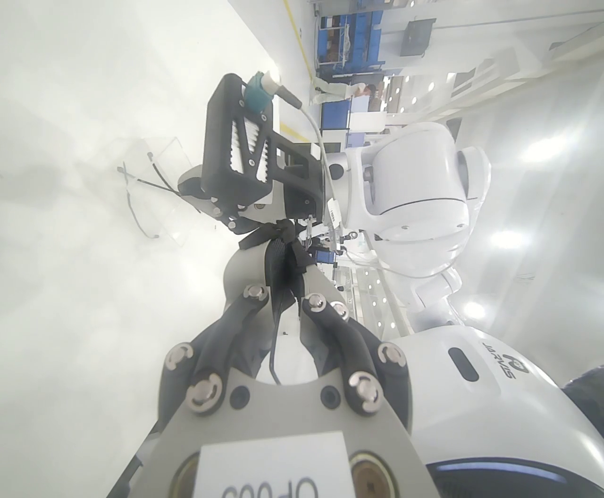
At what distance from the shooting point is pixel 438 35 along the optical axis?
12.778 ft

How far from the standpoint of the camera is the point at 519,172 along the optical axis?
3.870 metres

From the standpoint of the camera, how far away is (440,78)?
4.712m

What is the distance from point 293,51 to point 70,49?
13.440 feet

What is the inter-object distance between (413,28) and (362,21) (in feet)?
3.057

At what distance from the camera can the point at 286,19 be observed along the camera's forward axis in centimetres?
275.1

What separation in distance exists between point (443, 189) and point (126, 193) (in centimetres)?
31.5

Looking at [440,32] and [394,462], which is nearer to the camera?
[394,462]

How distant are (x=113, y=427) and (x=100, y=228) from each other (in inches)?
8.72

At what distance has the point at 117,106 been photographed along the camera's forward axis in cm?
21.8

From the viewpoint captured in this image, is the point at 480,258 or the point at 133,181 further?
the point at 480,258

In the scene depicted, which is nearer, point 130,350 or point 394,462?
point 394,462

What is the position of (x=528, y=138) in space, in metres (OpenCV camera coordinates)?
(4.220, -1.924, 3.728)

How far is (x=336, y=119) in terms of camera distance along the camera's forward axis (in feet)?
16.451

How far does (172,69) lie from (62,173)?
0.208 meters

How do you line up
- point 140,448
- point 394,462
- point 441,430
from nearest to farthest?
point 394,462 < point 140,448 < point 441,430

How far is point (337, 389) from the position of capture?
0.062m

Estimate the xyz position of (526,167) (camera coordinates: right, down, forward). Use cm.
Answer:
(423.8, -144.0, 377.4)

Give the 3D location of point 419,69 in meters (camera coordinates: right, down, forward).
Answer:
(2.582, -3.569, 4.222)

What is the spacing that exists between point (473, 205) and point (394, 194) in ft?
0.221

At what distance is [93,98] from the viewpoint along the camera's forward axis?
19.6cm

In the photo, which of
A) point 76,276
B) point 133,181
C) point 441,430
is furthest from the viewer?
point 441,430

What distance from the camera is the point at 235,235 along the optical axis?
49.1 cm
